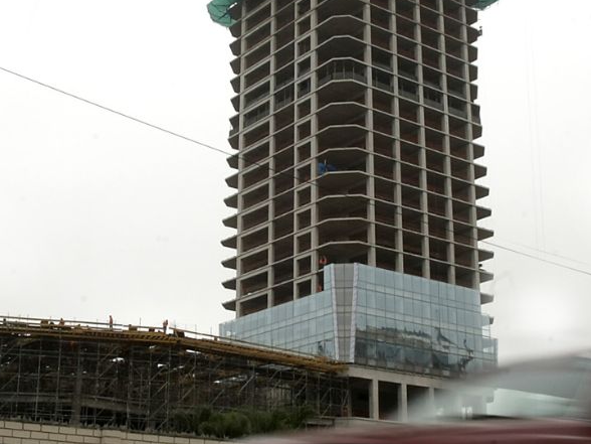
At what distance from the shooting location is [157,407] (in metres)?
77.6

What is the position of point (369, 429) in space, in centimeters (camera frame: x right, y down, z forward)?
(33, 94, 541)

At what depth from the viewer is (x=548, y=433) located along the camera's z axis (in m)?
5.48

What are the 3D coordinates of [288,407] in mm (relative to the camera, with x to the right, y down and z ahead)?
(-434, 12004, 77399)

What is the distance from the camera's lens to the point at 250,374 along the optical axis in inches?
3162

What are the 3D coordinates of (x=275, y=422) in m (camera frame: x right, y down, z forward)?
(-0.96, 9.67, 57.70)

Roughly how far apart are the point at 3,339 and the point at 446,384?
233 ft

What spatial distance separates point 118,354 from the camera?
250ft

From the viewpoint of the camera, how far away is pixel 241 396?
260 feet

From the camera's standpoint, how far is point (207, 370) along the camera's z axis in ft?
258

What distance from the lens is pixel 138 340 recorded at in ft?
246

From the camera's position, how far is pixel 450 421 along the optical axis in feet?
19.0

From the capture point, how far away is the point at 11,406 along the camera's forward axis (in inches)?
3033
